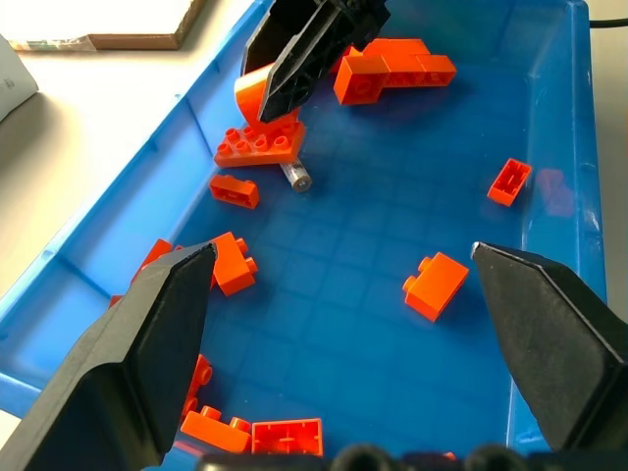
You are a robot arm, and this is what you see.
At what distance from the camera does the point at (141, 282) appear, in millimeters? -> The point at (141, 282) sits about 75 mm away.
Is the battery at (295, 178) further away from the camera than the point at (209, 391)? Reply YES or NO. -> YES
Along the optical axis, what's the offset from the point at (181, 395) to the point at (121, 247), in millimeters? -> I'd say 133 mm.
What distance separates the point at (524, 345) from the camera, in millimeters? -> I'd say 81 mm.
Does the point at (158, 304) sit beyond the 30 mm mark from the camera? Reply YES or NO. -> YES
Could you estimate how far the point at (309, 235) is from the camera, in millimeters? -> Estimated at 240 mm.
Distance, the point at (209, 391) to the battery at (295, 178), in millimeters? -> It comes to 132 mm.
